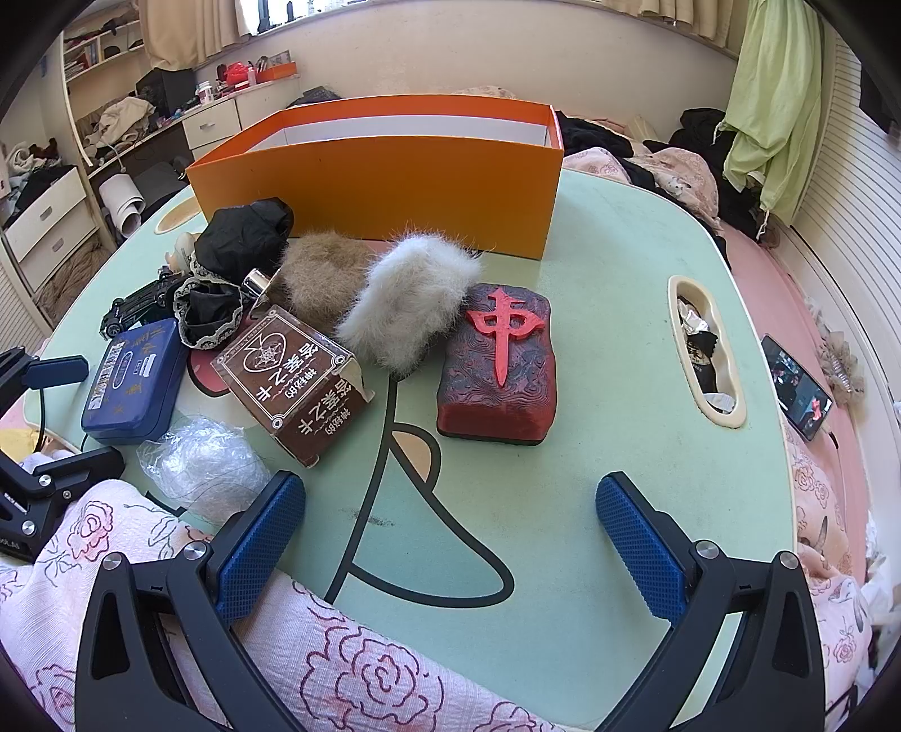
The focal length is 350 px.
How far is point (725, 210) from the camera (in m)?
0.64
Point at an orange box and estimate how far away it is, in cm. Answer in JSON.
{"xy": [471, 169], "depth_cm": 14.4}
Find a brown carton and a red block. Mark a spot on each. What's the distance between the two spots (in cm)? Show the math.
Brown carton: pixel (295, 379), depth ≈ 11.1 cm
Red block: pixel (495, 400), depth ≈ 10.4 cm
Difference across the image ≈ 6.7 cm
Depth difference = 11.1 − 10.4 = 0.7 cm
Total distance = √(difference across the image² + depth difference²) = √(6.7² + 0.7²) = 6.7 cm
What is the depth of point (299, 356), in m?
0.12
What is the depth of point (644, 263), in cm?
18.7
